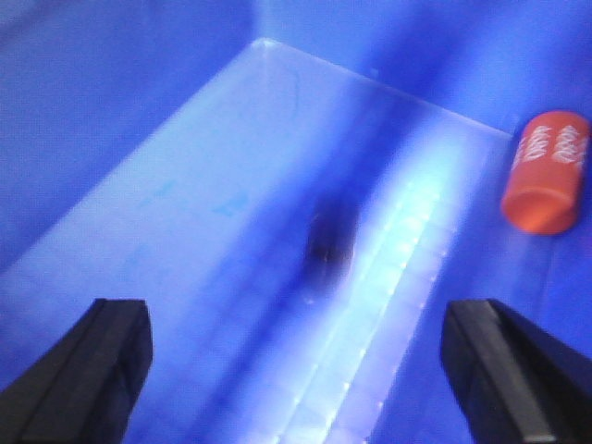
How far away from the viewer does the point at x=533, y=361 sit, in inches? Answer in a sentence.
In camera coordinates, the point at x=533, y=361 has a depth of 3.3 in.
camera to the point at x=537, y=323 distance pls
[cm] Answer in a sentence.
The point at x=537, y=323 lies at roughly 28.2 cm from the camera.
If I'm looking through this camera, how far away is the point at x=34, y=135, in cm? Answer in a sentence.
In this image, the depth of the point at x=34, y=135 is roughly 26.2 cm.
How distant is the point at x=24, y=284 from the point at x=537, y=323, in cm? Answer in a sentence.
A straight line from the point at x=537, y=323 to the point at x=24, y=284 would be 31.7 cm long.
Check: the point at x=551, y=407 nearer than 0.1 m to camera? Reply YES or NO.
YES
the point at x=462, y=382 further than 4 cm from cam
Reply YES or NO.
YES
